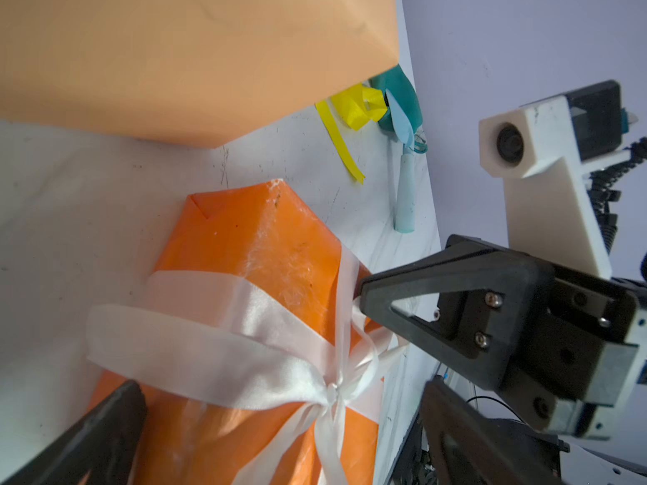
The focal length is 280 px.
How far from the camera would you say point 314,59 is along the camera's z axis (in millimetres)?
95

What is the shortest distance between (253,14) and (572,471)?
0.47 meters

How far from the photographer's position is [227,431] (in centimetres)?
8.7

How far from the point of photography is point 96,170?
0.13 meters

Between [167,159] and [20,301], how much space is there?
95 mm

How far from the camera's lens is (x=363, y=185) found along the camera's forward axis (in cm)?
35.7

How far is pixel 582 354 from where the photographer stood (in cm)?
13.7

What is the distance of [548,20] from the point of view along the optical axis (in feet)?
1.60

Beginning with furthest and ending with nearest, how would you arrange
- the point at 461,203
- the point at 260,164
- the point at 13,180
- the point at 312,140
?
the point at 461,203 → the point at 312,140 → the point at 260,164 → the point at 13,180

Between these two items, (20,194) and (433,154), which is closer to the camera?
(20,194)

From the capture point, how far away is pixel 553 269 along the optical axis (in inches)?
6.09

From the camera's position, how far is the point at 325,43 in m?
0.09

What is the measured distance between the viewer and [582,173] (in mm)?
149

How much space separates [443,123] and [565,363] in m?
0.56

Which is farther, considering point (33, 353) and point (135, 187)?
point (135, 187)

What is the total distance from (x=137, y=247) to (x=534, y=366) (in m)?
0.21

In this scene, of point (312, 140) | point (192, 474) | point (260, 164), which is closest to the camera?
point (192, 474)

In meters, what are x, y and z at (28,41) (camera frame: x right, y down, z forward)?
(-0.076, -0.049, 0.062)

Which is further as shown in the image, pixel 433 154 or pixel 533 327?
pixel 433 154

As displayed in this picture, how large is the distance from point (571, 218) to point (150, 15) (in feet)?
0.62

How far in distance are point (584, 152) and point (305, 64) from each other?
13.8 centimetres

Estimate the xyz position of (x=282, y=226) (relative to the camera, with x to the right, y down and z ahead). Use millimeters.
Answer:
(-19, -7, 123)

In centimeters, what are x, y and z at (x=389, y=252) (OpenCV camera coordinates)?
(8.8, 1.3, 40.3)
